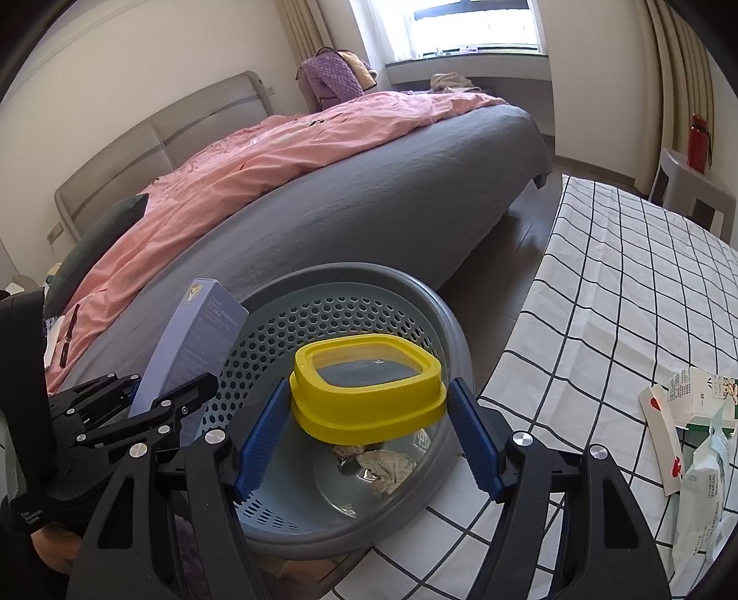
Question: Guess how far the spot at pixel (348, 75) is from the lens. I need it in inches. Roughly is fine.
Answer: 53 inches

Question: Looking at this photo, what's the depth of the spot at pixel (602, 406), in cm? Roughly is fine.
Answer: 14 centimetres

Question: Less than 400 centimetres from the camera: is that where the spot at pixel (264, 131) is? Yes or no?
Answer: yes

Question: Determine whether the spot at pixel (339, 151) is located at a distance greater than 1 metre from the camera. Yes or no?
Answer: no

